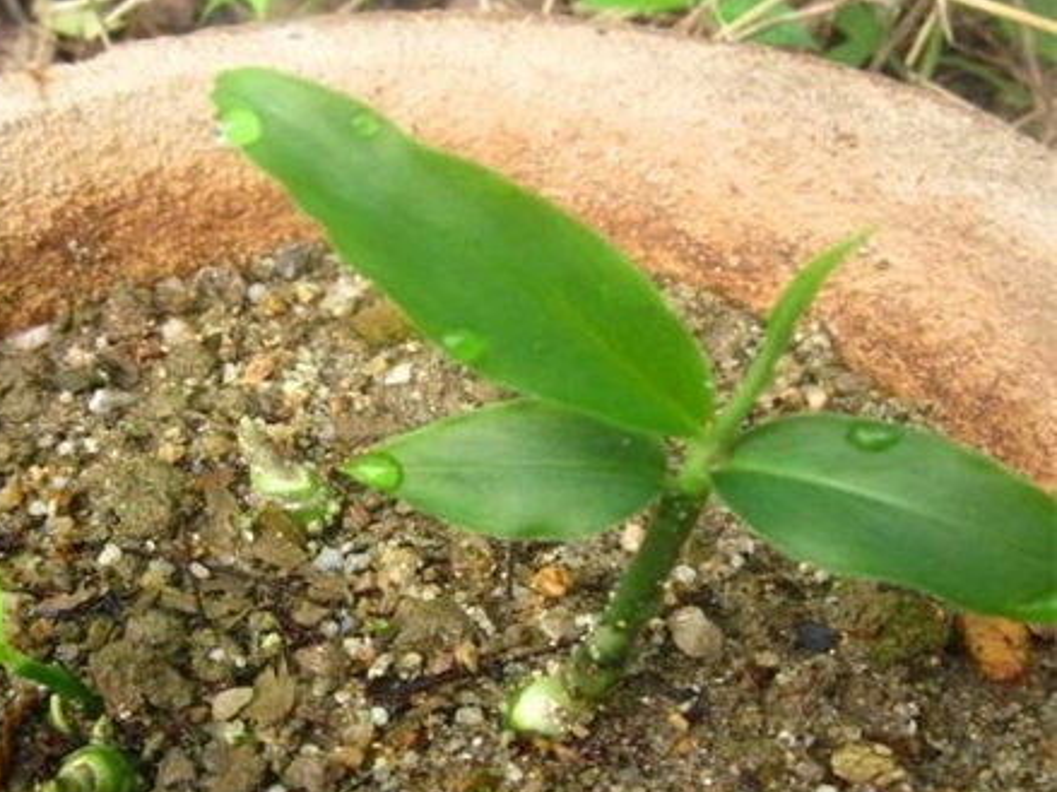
What gripper opening do I need for the plant stem at pixel x=634, y=598, in cm? Digits only. -> 0.7
Please, the length of the green leaf at pixel x=475, y=258, in cm? Digits only. -> 7.5
Depth estimate for the plant stem at pixel x=634, y=598, please. I need it in cm. Digits only. -> 36.5
Find the depth of the green leaf at pixel x=475, y=258. I need it in cm. Digits only. -> 32.0
